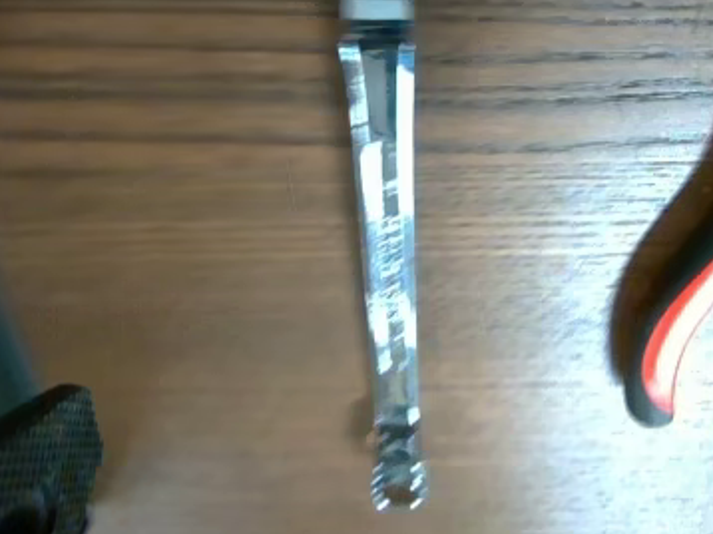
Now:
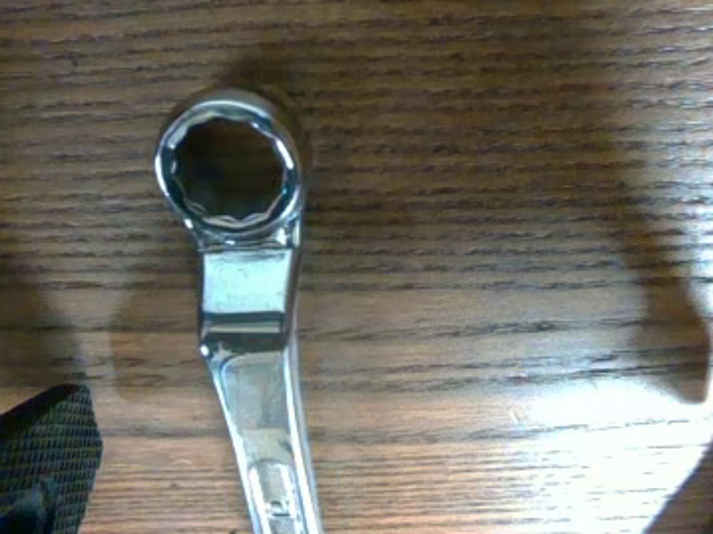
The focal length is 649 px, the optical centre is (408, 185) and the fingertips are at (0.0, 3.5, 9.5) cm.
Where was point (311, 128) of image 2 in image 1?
out of view
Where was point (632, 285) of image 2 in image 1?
[655, 24]
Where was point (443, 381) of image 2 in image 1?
[506, 100]
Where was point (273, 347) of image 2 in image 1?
[393, 45]
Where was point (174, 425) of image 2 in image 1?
[297, 135]
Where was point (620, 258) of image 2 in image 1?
[648, 0]
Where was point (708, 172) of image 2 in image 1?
out of view
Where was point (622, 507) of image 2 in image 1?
[630, 213]
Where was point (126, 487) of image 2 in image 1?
[253, 189]
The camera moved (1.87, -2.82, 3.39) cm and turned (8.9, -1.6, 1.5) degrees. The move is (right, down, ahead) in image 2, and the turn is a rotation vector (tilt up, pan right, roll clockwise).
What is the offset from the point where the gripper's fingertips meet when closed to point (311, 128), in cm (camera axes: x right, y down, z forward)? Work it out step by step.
In image 1: out of view, so can't triangulate
Depth: about 8.8 cm
Right of the camera = (x - centre x) * depth / focal length = (311 - 408) * 8.8 / 649 = -1.3 cm
Down from the camera = (y - centre y) * depth / focal length = (128 - 185) * 8.8 / 649 = -0.8 cm
Offset = (right, down, depth) - fingertips = (-1.3, -0.8, 8.8) - (0.0, 3.5, 9.5) = (-1.3, -4.3, -0.7) cm
Is that point where the fingertips would close? no
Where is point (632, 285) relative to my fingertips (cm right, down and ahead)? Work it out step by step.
In image 1: (655, 24)
Lens distortion: small
With the camera's turn undone = (655, 24) rotated by (-8.9, 1.6, -1.5) degrees = (666, 120)
Disparity in y = 120 - 285 = -165 px
Pixels from centre = 120 - 185 = -65 px
Depth = (focal length * move down - pixels from centre * move ahead) / disparity = (649 * (-2.82) - (-65) * 3.39) / (-165) = (-1830.18 - (-220.35)) / (-165) = -1609.83 / (-165) = 9.8 cm
Right of the camera = (x - centre x) * depth / focal length = (632 - 408) * 9.8 / 649 = 3.4 cm
Down from the camera = (y - centre y) * depth / focal length = (285 - 185) * 9.8 / 649 = 1.5 cm
Offset = (right, down, depth) - fingertips = (3.4, 1.5, 9.8) - (0.0, 3.5, 9.5) = (3.4, -2.0, 0.3) cm
Is that point where the fingertips would close? maybe
